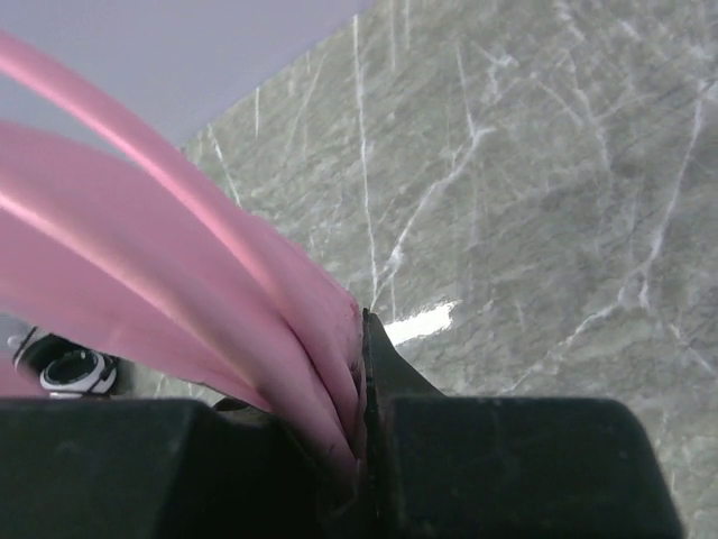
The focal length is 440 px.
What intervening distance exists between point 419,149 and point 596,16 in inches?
7.30

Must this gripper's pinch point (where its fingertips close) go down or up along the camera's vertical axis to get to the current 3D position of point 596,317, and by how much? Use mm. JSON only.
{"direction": "down", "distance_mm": 22}

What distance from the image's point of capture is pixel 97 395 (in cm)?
60.2

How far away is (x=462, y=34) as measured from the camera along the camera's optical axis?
1.395 ft

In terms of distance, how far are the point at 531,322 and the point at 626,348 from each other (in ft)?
0.24

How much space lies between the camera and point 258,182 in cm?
54.1

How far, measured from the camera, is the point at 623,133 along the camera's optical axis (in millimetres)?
355

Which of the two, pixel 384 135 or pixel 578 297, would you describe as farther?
pixel 384 135

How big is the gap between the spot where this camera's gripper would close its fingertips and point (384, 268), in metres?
0.30

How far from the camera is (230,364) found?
0.07 metres

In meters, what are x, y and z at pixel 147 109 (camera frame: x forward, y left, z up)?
(0.540, 0.271, 0.194)

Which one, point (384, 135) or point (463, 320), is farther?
point (384, 135)

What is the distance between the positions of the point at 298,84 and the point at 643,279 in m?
0.41

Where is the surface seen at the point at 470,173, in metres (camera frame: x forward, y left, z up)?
(0.415, -0.097, 0.088)

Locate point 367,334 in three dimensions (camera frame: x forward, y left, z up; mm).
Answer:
(119, 0, -18)

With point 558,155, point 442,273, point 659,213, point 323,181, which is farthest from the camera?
point 323,181

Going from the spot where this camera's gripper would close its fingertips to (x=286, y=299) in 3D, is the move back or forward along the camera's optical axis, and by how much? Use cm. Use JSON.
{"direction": "back", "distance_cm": 6.6}

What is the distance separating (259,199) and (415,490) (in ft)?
1.76

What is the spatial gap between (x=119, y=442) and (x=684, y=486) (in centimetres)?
41.4

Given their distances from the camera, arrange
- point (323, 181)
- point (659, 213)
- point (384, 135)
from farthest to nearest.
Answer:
point (323, 181) → point (384, 135) → point (659, 213)

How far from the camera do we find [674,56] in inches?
13.41

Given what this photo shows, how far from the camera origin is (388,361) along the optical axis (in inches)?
3.96

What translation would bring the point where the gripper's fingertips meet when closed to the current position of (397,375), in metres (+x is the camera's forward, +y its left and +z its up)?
(-0.059, -0.012, -0.004)

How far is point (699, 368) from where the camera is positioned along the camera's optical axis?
0.32 m

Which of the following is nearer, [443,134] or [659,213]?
[659,213]

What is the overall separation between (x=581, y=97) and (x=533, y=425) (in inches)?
16.14

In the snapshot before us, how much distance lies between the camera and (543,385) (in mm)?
374
